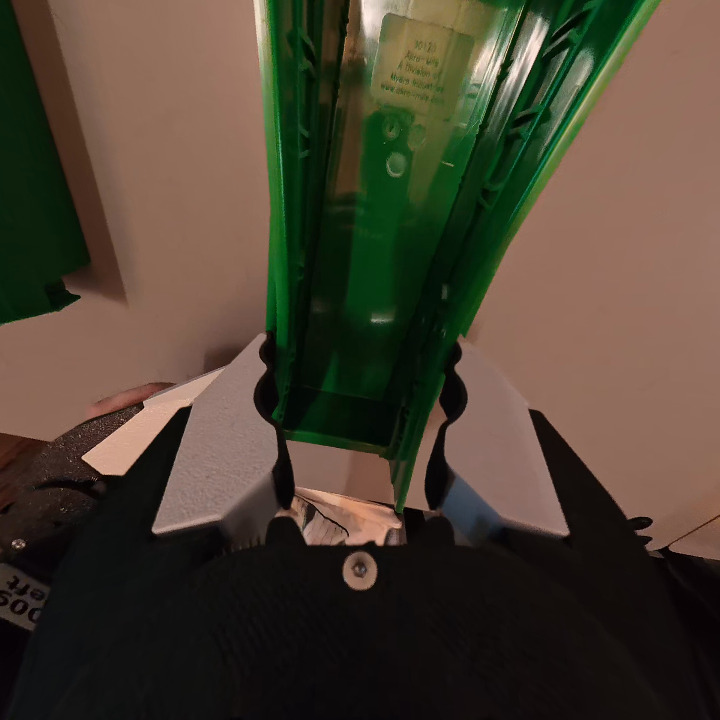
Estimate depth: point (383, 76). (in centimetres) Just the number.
13.7
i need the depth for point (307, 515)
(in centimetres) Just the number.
46.0
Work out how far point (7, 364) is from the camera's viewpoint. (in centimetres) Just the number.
31.6
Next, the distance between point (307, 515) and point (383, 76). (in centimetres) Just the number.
49.5
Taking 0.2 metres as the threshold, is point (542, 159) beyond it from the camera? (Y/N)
N.
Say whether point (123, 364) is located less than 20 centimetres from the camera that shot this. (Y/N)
N.
